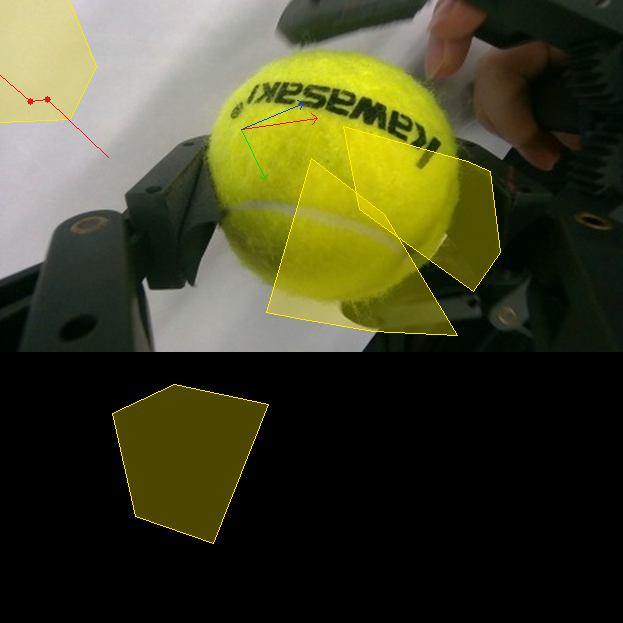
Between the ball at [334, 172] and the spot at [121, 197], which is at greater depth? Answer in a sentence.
The spot at [121, 197] lies farther out.
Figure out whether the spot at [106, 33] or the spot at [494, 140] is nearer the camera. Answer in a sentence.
The spot at [106, 33] is in front.
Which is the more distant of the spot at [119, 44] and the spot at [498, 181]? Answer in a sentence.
My answer is the spot at [119, 44].
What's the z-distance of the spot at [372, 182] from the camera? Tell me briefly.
0.067 m or so.
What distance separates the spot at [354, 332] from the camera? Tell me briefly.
0.189 m or so.
